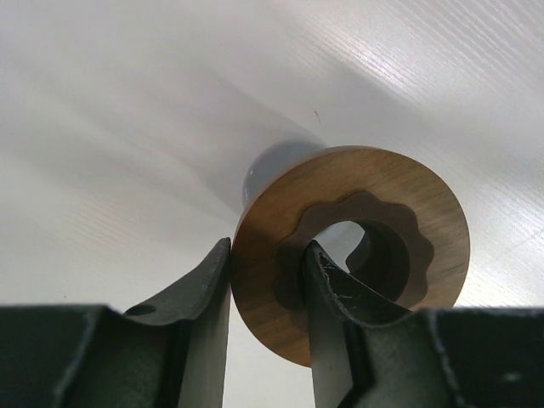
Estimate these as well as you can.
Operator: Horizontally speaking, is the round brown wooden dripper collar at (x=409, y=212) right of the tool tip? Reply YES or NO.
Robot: YES
